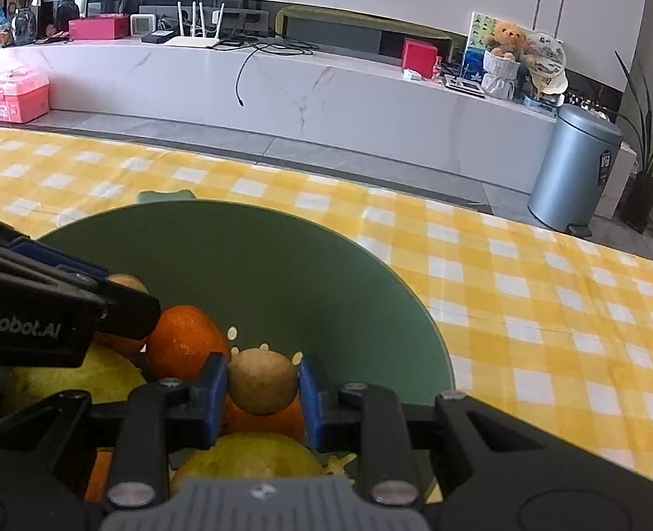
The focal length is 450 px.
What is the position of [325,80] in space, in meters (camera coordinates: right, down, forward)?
(0.009, -0.652, 1.495)

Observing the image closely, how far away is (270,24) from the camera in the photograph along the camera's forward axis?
5.397ft

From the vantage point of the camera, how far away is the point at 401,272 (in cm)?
34.9

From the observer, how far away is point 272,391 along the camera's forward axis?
0.135 m

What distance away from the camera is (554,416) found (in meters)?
0.249

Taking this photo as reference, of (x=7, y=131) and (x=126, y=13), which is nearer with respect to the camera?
(x=7, y=131)

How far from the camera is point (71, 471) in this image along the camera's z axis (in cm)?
6.4

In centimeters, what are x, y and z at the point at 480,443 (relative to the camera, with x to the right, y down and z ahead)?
(2.8, 3.1, 7.2)

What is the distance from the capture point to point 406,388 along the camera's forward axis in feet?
0.586

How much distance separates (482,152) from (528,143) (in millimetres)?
186

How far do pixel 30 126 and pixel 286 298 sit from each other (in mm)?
1835

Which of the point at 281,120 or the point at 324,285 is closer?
the point at 324,285

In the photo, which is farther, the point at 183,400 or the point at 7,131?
the point at 7,131

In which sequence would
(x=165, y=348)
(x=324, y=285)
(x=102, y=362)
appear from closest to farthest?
(x=102, y=362)
(x=165, y=348)
(x=324, y=285)

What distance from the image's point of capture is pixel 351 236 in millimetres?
378

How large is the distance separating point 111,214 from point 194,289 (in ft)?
0.201

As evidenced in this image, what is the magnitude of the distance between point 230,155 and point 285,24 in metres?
0.674

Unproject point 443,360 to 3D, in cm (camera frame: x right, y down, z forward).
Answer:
(4.5, 3.6, 16.5)

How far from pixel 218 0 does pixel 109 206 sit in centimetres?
162.4

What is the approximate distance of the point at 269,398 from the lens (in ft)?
0.442

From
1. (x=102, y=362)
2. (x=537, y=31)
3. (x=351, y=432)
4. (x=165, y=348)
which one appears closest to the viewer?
(x=351, y=432)

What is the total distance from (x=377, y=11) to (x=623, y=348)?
162.0cm

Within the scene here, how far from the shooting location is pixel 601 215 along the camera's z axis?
1577 millimetres
